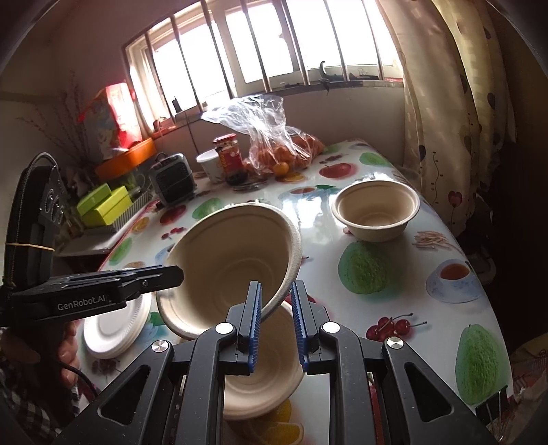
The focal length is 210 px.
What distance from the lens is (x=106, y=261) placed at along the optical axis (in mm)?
427

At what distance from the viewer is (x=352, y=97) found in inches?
23.12

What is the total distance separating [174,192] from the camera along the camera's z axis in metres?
0.550

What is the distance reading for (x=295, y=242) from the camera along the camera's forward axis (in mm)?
148

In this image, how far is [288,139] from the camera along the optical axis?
52.3cm

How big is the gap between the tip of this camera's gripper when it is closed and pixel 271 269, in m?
0.062

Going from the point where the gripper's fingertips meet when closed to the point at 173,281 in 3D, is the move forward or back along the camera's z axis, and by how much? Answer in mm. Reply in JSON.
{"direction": "forward", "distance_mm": 31}

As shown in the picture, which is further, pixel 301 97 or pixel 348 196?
pixel 301 97

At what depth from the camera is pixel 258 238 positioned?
197mm

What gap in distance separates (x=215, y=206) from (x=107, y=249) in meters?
0.404

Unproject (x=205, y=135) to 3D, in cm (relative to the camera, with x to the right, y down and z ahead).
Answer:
(-27.7, -39.1, 76.0)

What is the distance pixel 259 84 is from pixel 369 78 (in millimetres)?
420

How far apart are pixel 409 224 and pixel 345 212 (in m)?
0.109

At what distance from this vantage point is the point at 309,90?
60.6 cm

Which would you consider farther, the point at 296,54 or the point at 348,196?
the point at 296,54

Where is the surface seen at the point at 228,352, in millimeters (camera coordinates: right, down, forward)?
(-17, 45, 69)

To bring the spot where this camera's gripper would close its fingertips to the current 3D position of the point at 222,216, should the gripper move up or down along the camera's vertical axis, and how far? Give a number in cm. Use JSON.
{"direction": "up", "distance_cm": 5.1}

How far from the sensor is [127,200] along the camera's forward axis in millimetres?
646

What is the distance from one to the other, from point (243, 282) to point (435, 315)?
21.1 centimetres

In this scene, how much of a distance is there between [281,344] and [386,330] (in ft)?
0.361

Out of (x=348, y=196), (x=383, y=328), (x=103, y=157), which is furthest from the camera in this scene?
(x=103, y=157)

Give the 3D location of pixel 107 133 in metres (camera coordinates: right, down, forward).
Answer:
(-0.684, -0.407, 0.593)

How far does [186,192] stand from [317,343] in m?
0.592

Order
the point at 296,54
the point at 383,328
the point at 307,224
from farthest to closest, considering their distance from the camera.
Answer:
the point at 296,54, the point at 307,224, the point at 383,328

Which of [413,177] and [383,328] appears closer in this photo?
[383,328]

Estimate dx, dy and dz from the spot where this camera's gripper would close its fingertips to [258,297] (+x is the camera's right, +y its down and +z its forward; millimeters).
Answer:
(-9, -3, -25)

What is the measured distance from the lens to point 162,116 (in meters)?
0.755
